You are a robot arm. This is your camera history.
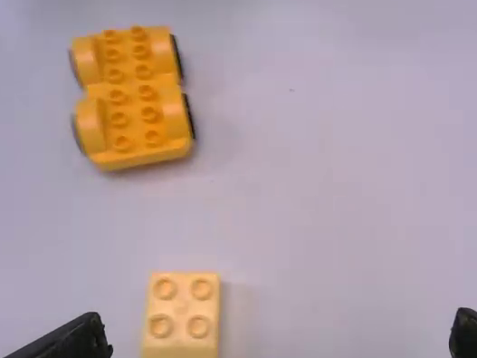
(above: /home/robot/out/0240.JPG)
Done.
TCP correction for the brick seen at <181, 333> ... left 0.04 m and down 0.04 m
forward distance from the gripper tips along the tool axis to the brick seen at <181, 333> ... 0.04 m
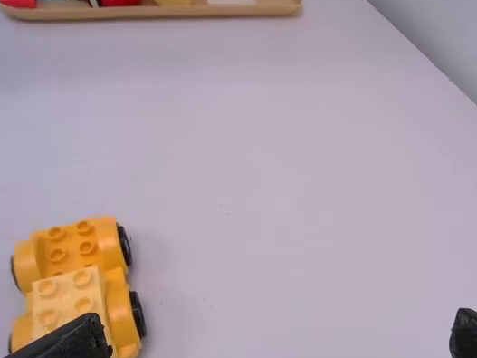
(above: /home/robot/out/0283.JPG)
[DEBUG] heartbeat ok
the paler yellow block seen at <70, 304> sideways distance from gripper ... left 0.10 m
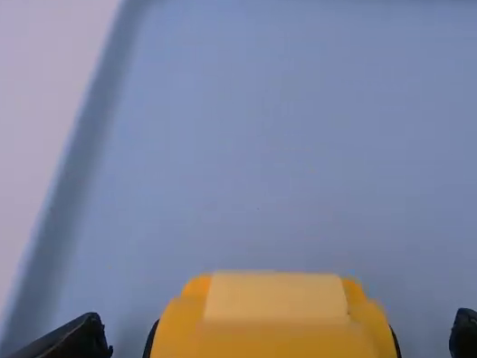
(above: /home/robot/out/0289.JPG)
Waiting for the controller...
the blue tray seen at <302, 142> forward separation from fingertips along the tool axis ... 0.08 m
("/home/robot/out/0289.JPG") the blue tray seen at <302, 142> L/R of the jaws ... right
